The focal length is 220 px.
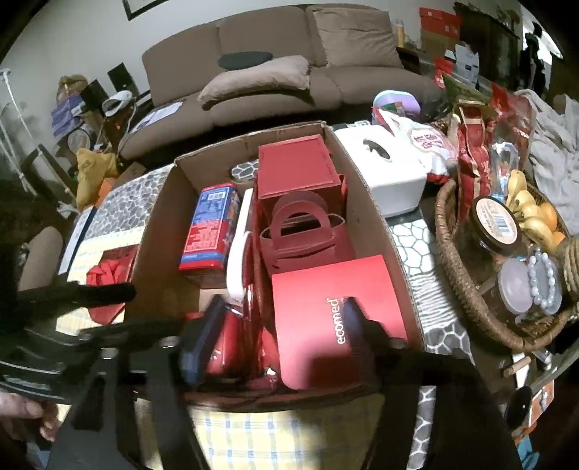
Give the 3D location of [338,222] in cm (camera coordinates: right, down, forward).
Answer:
(6.4, -2.1, 25.7)

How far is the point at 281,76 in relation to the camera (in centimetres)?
75.1

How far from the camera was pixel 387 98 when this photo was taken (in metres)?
0.417

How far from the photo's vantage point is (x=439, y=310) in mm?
250

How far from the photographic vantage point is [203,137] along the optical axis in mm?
999

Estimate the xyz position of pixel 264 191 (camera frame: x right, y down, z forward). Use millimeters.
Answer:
(-24, -58, 258)

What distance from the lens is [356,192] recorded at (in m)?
0.233

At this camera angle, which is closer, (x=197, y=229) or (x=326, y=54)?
(x=197, y=229)

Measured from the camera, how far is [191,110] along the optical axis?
0.921 m

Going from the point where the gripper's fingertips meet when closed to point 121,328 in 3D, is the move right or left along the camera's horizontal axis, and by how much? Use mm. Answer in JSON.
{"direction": "left", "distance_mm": 88}

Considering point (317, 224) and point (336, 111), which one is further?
point (336, 111)

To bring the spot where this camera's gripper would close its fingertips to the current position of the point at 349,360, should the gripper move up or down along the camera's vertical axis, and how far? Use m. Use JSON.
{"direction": "down", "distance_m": 0.052}

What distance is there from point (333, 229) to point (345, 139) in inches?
8.20

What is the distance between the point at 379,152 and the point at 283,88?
28.77 inches

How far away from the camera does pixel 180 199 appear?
32.0cm

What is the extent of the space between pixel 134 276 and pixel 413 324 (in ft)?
0.866

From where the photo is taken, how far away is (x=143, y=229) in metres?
0.447

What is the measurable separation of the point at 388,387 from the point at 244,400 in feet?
0.378

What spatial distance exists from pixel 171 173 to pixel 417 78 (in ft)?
4.334

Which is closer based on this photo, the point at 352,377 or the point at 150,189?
the point at 352,377

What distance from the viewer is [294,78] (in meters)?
0.750

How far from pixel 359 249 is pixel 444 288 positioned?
16.4 centimetres

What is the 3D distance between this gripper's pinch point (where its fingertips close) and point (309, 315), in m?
0.048

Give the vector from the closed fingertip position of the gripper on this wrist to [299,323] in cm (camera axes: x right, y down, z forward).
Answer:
(1.0, 2.8, 3.5)

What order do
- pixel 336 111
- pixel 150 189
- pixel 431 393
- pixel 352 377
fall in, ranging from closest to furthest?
1. pixel 352 377
2. pixel 431 393
3. pixel 150 189
4. pixel 336 111

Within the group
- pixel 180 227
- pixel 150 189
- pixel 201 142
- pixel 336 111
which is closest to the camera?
pixel 180 227

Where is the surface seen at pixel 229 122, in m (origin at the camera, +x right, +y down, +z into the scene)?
(-0.258, -0.557, 0.929)
